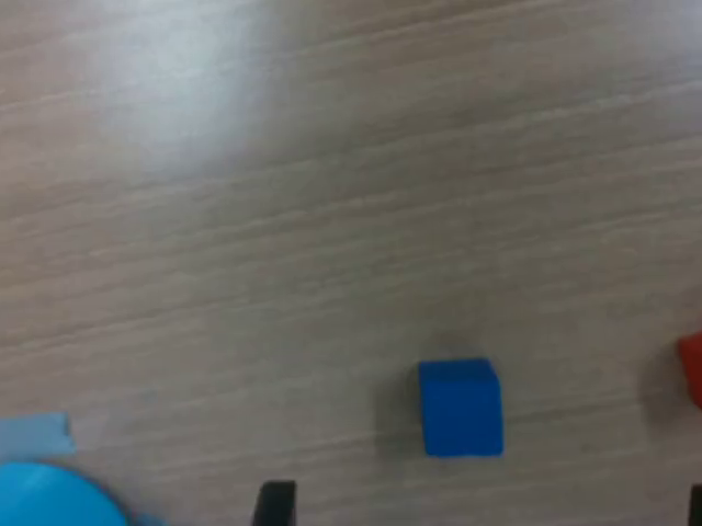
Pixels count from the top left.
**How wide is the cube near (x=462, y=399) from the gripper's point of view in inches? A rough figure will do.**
1 in.

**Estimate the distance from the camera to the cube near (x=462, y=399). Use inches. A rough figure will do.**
9 in.

